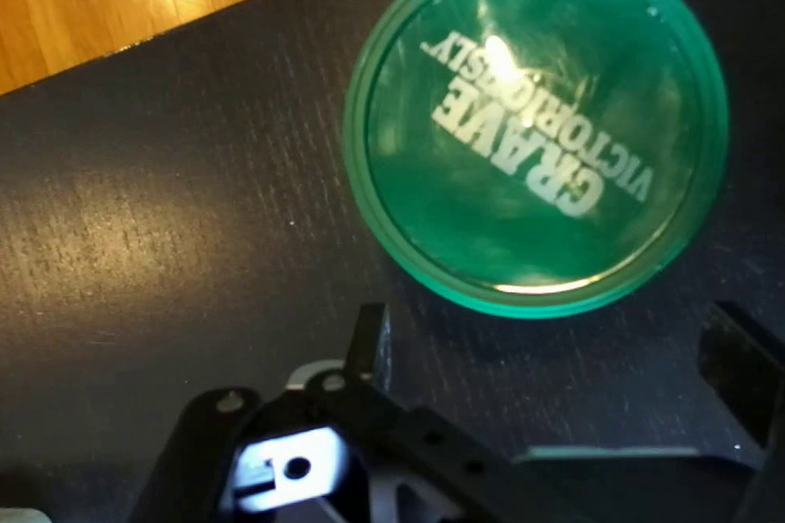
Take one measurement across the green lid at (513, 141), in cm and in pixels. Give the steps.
Actual size: about 8.6 cm
Opposite edges: (345, 141), (726, 141)
Size in the image = 726 - 345 = 381 px
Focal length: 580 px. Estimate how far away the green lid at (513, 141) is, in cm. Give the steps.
Distance = focal length * actual size / size in the image = 580 * 8.6 / 381 = 13.1 cm
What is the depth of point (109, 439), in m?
0.207
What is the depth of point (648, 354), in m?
0.189
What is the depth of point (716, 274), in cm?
18.8
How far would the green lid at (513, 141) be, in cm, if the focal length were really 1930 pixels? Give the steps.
Distance = focal length * actual size / size in the image = 1930 * 8.6 / 381 = 43.6 cm
